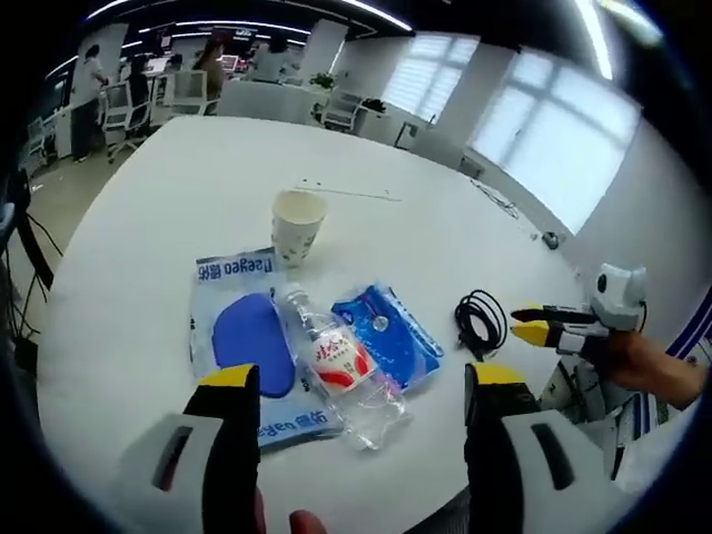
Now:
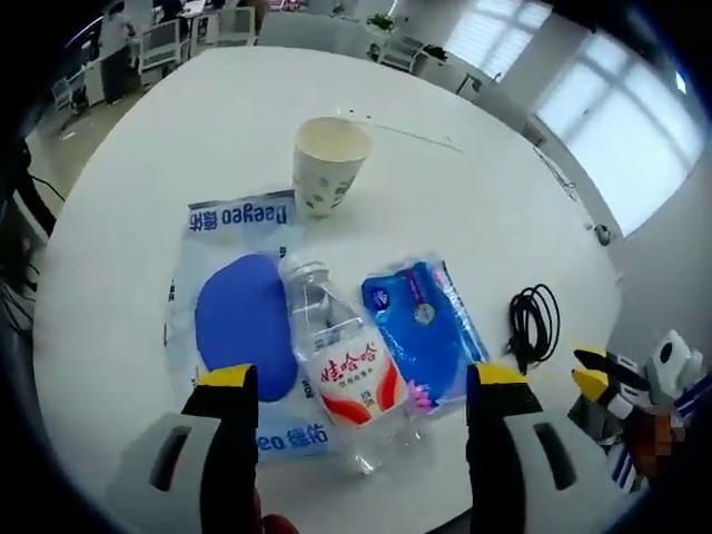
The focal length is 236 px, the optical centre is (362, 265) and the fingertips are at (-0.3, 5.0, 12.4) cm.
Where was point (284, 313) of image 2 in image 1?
[280, 331]
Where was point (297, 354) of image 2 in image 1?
[294, 359]
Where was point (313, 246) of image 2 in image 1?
[294, 283]
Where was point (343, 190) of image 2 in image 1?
[309, 244]
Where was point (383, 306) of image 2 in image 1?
[349, 322]
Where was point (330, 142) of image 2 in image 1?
[300, 210]
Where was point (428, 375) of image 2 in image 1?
[393, 365]
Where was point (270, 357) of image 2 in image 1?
[274, 363]
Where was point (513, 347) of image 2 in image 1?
[464, 341]
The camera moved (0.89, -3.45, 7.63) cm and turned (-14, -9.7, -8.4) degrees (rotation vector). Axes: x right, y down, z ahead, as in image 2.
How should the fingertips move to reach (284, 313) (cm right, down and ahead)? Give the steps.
Match in image 1: (280, 331)
Lens distortion: too large to triangulate
Depth by eye ≈ 16.5 cm
Right of the camera ≈ -5.8 cm
Down from the camera ≈ 3.6 cm
From the fingertips = (right, down, depth) - fingertips = (-5.8, 3.6, 16.5) - (-0.3, 5.0, 12.4) = (-5.5, -1.4, 4.1) cm
Would closing now pinch that exact spot? no
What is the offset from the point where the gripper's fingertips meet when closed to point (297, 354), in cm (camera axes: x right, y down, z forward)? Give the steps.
Match in image 1: (294, 359)
Lens distortion: small
Without the rotation = (294, 359) rotated by (14, 9.7, 8.4) degrees = (331, 288)
Disparity in y = 288 - 354 = -66 px
Pixels from centre = 288 - 265 = 23 px
Depth = (focal length × move down - pixels from centre × move ahead) / disparity = (236 × (-3.45) - 23 × 7.63) / (-66) = (-814.2 - 175.49) / (-66) = -989.69 / (-66) = 15.0 cm
Right of the camera ≈ -4.5 cm
Down from the camera ≈ 6.2 cm
From the fingertips = (right, down, depth) - fingertips = (-4.5, 6.2, 15.0) - (-0.3, 5.0, 12.4) = (-4.2, 1.2, 2.6) cm
Would closing now pinch that exact spot? no
